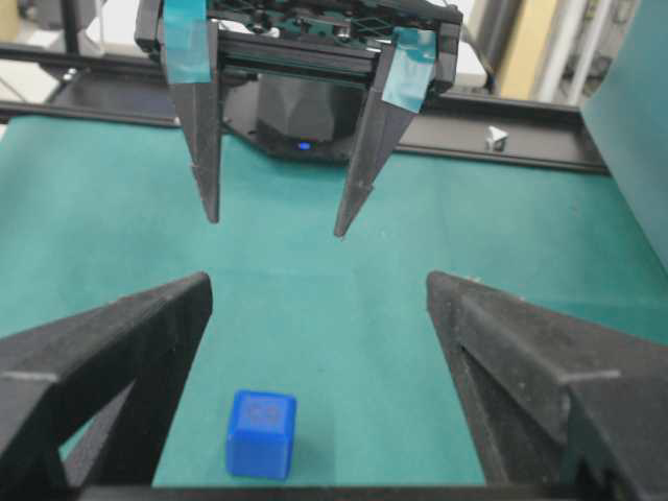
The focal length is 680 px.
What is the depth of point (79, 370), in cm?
9.2
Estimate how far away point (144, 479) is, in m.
0.118
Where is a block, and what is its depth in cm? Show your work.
Position in the image: (261, 434)
Edge pixels: (256, 477), (264, 392)
Span in pixels = sqrt((264 - 256)^2 + (477 - 392)^2) = 85 px
Physical span ≈ 4.7 cm
Distance from the camera = focal length * physical span / span in pixels = 680 * 4.7 / 85 = 37.6 cm
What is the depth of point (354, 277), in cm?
54.7
